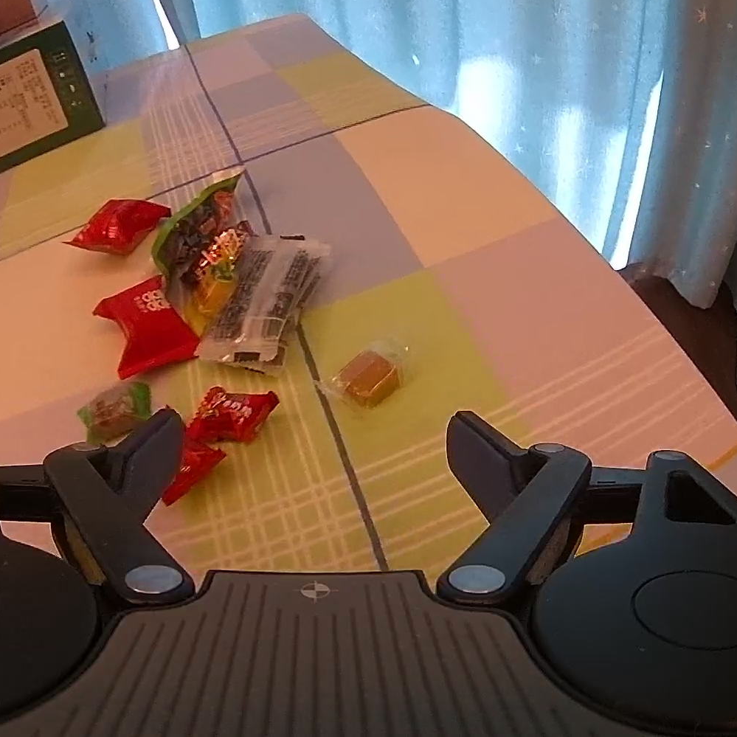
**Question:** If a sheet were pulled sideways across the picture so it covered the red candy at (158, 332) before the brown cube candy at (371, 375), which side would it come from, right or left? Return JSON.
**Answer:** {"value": "left"}

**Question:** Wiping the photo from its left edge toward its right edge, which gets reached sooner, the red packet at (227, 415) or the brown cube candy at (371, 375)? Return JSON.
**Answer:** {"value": "the red packet"}

